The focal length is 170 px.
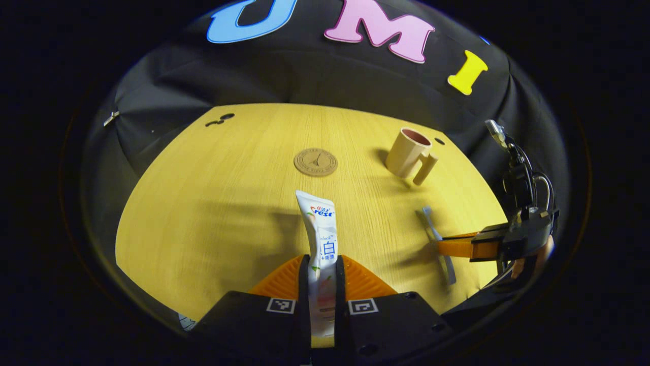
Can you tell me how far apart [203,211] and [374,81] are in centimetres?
62.2

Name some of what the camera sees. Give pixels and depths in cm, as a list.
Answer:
- coaster [315,162]: 32.1 cm
- toothbrush [450,270]: 18.2 cm
- wooden desktop [218,203]: 22.7 cm
- white toothpaste tube [319,226]: 13.8 cm
- cup [408,152]: 28.7 cm

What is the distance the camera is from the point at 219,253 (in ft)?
0.57

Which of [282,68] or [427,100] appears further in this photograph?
[427,100]

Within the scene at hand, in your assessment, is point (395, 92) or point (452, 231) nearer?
point (452, 231)

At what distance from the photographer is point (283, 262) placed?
0.19 metres

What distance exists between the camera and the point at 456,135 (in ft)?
1.93

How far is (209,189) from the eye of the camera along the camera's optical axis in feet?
0.79

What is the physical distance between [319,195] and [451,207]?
0.995ft

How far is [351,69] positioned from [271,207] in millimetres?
519

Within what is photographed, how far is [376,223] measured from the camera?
9.79 inches

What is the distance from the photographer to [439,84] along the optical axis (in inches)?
14.97

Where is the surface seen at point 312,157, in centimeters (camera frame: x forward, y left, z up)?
(33.0, 2.7, 7.0)

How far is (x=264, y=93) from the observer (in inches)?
18.13

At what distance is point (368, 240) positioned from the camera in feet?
0.74

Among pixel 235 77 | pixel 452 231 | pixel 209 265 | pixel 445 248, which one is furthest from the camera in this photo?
pixel 235 77

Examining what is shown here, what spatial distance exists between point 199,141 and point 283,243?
0.38 meters

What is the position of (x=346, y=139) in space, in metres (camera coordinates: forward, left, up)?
(0.402, -0.053, 0.139)
